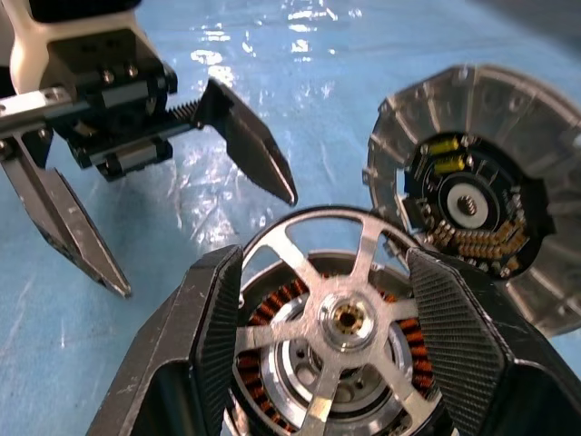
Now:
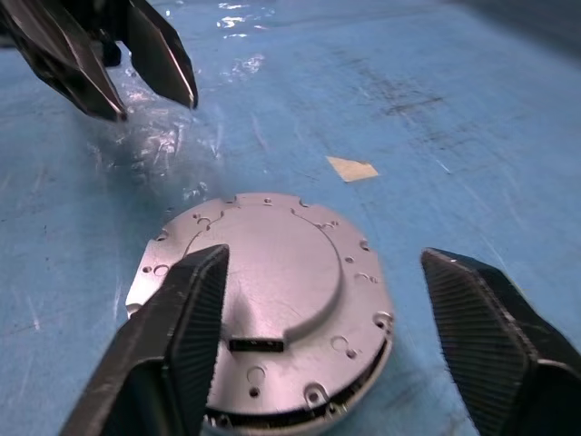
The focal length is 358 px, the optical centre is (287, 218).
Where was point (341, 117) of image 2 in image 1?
hidden
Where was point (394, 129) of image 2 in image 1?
hidden
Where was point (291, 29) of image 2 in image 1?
[365, 55]
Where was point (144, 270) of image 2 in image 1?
hidden
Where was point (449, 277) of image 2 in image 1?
on the gripper
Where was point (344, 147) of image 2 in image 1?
hidden
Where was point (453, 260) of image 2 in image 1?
on the gripper
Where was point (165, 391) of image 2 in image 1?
on the gripper
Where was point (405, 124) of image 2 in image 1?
hidden
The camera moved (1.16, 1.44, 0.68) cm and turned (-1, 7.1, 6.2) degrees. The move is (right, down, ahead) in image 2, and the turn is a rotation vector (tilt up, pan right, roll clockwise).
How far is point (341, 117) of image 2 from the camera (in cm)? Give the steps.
Match in image 1: hidden, so can't triangulate
Depth by eye ≈ 26.7 cm
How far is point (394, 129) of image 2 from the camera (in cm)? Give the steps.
Match in image 1: hidden, so can't triangulate
Depth by eye ≈ 25.8 cm
